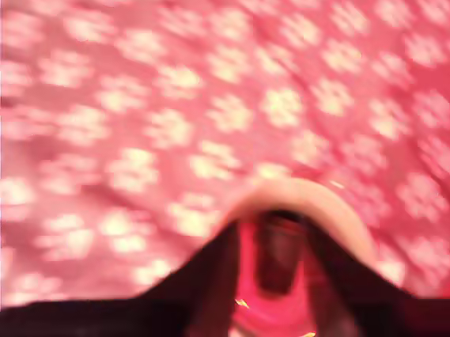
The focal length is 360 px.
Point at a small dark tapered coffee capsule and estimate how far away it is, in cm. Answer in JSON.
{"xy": [280, 234], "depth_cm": 21.8}
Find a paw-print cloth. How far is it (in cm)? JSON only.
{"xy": [169, 83], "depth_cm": 28.4}
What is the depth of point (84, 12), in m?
0.30
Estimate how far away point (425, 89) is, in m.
0.30
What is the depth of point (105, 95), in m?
0.28
